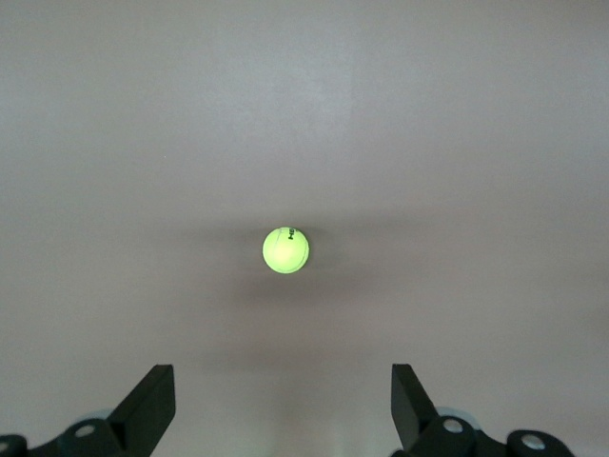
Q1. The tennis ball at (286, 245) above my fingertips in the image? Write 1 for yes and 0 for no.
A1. 1

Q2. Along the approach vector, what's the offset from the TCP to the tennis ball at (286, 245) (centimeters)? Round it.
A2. 33

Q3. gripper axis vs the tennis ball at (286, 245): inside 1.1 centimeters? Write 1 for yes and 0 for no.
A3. 0

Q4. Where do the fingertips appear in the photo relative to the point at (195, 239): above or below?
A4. below

